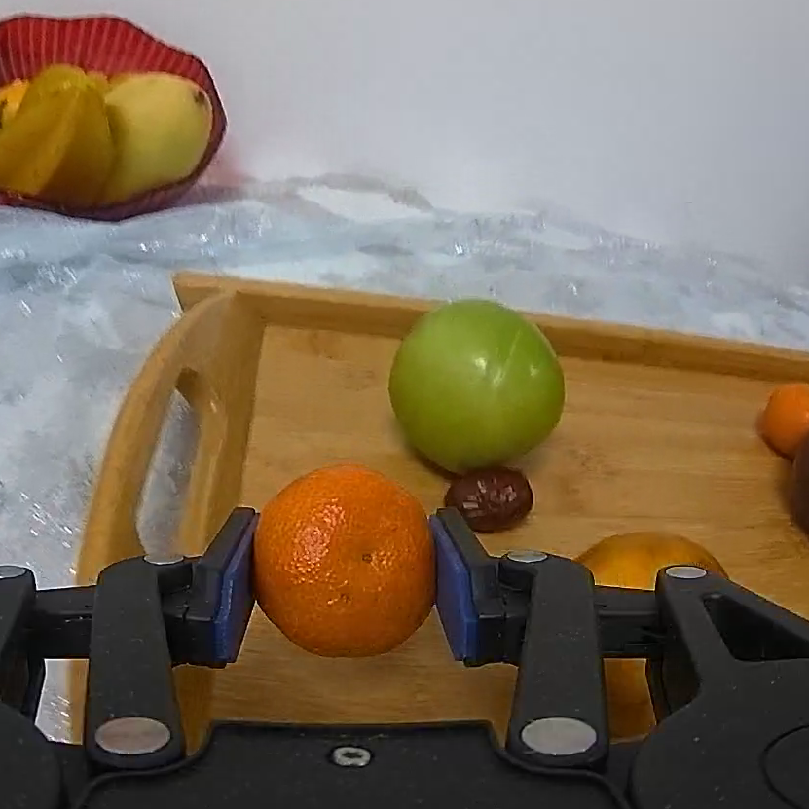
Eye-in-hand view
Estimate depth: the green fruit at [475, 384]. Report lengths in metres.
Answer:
0.230
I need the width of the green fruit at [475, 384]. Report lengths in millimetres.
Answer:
58
